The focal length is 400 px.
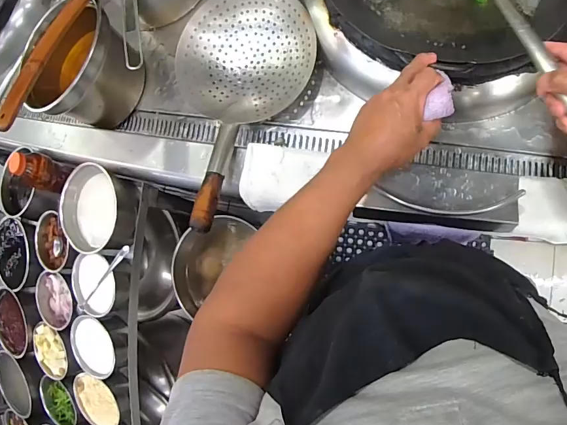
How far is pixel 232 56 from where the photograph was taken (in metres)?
0.718

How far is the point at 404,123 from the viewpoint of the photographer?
40.4cm

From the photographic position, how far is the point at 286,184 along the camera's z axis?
2.100 feet

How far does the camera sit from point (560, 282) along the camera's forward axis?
3.865 ft

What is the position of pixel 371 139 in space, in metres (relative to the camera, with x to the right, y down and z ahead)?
(0.092, -0.077, 0.412)

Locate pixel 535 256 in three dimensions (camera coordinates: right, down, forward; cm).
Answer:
(84.5, 17.7, 118.0)

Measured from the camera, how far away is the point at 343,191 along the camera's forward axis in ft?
1.311

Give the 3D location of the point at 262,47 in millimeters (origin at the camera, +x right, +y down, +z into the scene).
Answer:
(-51, -297, 704)

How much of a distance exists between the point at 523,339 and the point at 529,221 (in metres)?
0.405

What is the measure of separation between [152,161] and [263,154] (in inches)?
8.55

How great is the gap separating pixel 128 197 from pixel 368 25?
53.0cm

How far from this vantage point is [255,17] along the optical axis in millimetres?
686

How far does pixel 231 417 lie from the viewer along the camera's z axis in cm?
26.8

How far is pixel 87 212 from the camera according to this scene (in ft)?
2.360

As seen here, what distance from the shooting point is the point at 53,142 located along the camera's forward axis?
796 mm

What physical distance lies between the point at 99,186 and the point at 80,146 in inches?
5.82
